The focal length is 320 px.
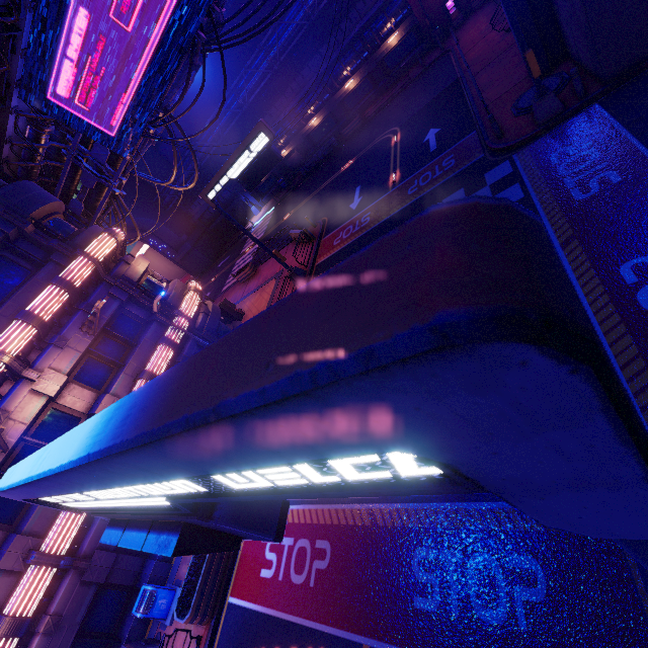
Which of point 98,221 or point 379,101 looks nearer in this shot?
point 98,221

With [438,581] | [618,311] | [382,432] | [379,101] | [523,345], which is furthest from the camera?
[379,101]

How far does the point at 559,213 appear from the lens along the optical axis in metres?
9.59

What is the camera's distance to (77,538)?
37.8 feet

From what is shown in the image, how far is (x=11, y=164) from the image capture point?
17000 mm

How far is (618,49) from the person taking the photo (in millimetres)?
10195

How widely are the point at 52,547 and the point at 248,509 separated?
12.8 m

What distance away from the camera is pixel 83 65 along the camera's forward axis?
1302 cm

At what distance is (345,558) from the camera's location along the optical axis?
8289 mm

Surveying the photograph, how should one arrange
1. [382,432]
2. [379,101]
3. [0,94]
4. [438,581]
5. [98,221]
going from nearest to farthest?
[382,432]
[438,581]
[0,94]
[98,221]
[379,101]

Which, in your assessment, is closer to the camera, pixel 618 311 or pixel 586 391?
pixel 586 391

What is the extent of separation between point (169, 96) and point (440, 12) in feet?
84.2

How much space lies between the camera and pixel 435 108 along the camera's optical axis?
2077 cm

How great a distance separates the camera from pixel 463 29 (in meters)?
25.3

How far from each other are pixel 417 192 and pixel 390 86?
72.8 ft

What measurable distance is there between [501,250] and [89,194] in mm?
25144

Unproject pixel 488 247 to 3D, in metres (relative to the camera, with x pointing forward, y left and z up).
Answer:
(0.40, -0.20, 0.09)

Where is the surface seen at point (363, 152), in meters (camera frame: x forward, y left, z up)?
(26.33, -3.25, 13.95)

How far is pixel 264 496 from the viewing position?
1305 mm

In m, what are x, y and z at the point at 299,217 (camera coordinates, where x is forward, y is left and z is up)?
(29.16, 2.23, 9.61)

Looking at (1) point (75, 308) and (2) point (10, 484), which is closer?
(2) point (10, 484)

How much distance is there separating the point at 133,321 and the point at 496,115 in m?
19.7

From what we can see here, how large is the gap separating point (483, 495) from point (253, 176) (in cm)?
1517
